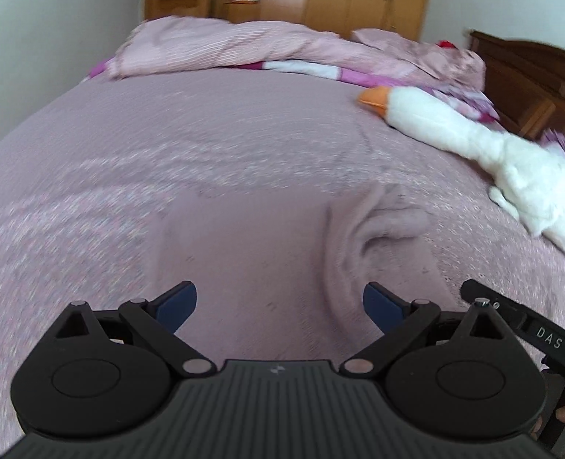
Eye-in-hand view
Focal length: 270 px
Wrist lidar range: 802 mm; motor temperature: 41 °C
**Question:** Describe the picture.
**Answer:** A black gripper is over a bed with a patterned pinkish cover, where a mauve garment lies near a white plush bird and a bunched pink quilt.

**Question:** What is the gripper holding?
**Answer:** The gripper doesn't appear to be holding anything.

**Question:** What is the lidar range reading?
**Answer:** The wrist lidar range reads 802 mm.

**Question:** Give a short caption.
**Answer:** Mauve garment laid on a bed

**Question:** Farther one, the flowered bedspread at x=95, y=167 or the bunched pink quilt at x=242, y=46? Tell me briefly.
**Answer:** My answer is the bunched pink quilt.

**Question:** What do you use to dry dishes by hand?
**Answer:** A dish towel

